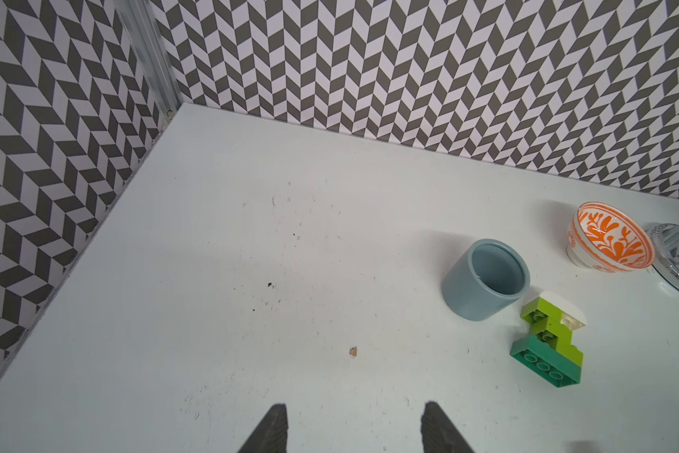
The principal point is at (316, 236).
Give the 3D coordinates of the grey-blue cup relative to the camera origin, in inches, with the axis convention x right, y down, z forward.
(5.9, 1.3, 12.5)
